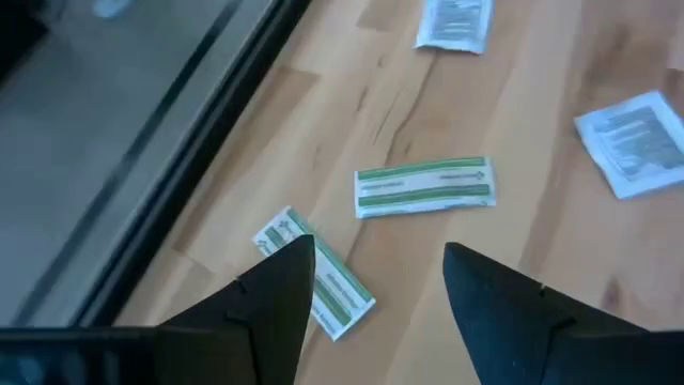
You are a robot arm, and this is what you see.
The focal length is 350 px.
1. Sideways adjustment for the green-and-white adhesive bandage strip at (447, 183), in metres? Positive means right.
+0.055
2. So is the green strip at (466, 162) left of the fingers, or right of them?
right
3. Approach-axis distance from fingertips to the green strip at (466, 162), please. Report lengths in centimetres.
12.4
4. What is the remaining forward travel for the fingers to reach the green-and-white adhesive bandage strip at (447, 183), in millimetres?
116
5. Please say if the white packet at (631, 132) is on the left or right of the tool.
right
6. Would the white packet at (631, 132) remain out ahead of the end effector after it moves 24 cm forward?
no
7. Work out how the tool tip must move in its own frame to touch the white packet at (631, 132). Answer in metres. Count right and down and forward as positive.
(+0.163, -0.021, +0.113)
